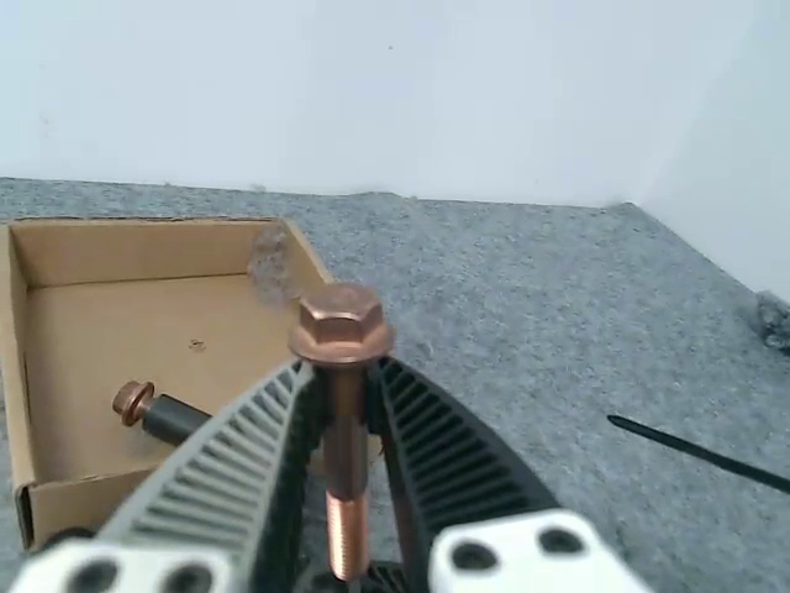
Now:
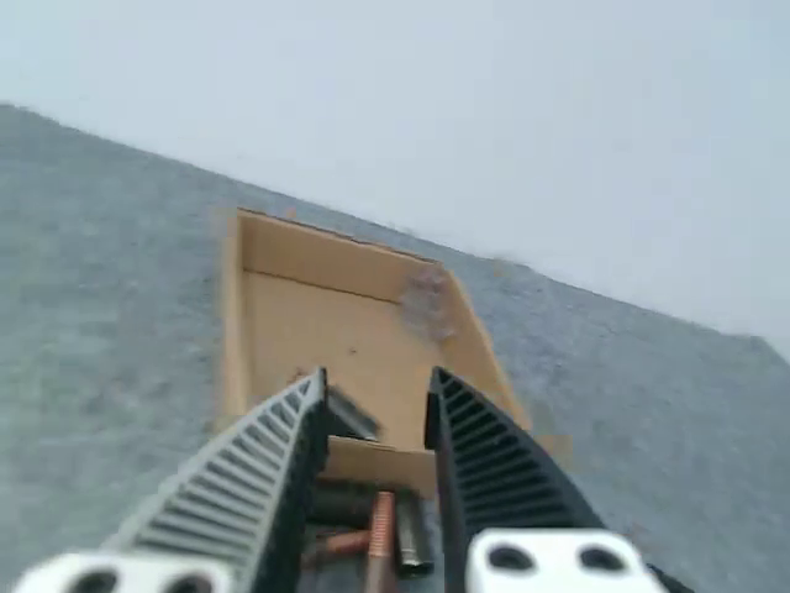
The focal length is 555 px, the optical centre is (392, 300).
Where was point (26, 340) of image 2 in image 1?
out of view
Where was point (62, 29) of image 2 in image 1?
out of view
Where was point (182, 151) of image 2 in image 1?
out of view
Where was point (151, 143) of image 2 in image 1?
out of view
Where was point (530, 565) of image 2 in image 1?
on the gripper
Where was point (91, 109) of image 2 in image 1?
out of view
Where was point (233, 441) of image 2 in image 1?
on the gripper
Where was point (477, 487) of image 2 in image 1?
on the gripper
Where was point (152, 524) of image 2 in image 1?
on the gripper
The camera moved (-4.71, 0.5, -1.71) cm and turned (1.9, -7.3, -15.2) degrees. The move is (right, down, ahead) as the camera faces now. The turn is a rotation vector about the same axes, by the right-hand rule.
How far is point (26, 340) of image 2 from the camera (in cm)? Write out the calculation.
Same point in image 1: out of view, so can't triangulate
Depth by eye: about 25.1 cm
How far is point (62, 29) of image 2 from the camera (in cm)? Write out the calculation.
Same point in image 1: out of view, so can't triangulate
Depth by eye: about 39.7 cm
